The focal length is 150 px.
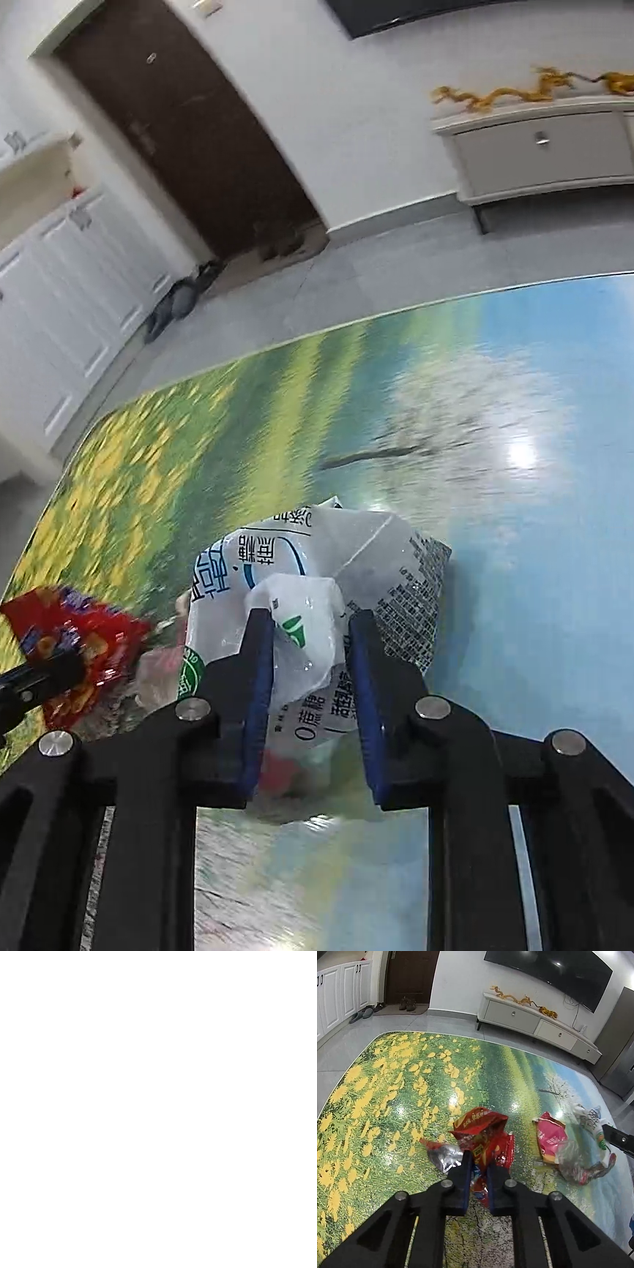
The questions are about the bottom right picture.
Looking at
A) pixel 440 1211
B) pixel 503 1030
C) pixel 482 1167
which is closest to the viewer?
pixel 440 1211

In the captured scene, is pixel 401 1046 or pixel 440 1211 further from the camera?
pixel 401 1046

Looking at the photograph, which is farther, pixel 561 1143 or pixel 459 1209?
pixel 561 1143

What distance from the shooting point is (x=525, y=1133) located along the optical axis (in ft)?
0.586

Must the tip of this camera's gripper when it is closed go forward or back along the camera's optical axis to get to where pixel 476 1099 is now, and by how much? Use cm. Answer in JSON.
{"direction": "forward", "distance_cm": 6.6}

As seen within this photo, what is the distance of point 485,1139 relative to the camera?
0.348 feet

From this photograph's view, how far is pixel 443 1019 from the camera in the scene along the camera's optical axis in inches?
59.38

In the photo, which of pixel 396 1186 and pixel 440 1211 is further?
pixel 396 1186

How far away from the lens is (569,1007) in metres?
1.325

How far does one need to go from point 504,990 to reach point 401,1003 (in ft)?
4.614

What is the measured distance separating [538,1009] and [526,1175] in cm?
189.5

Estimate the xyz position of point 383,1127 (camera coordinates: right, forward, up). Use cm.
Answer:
(-10.1, 14.1, -1.9)

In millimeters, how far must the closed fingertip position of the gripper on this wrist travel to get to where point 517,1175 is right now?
52

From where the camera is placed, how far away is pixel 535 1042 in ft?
5.590

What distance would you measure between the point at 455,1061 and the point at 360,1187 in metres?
0.219

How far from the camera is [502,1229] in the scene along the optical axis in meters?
0.105

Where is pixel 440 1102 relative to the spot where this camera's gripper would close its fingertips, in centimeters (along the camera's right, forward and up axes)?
(-4.5, 5.1, 4.9)

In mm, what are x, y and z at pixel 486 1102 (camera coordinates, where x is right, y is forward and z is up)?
(14, 195, 9)

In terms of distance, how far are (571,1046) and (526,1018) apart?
75.4 cm

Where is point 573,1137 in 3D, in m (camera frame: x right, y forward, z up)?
(0.153, 0.195, -0.042)

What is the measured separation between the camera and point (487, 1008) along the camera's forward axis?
4.134 feet

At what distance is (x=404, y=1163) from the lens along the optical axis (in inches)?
4.95

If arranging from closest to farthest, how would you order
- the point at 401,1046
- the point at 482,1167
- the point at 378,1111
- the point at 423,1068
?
1. the point at 482,1167
2. the point at 378,1111
3. the point at 423,1068
4. the point at 401,1046

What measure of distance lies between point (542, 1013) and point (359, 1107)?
1899mm

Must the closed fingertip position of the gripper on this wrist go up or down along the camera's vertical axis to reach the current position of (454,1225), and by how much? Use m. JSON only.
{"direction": "down", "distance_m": 0.060}

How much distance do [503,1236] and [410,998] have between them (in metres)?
2.421

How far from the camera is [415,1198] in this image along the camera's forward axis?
67 millimetres
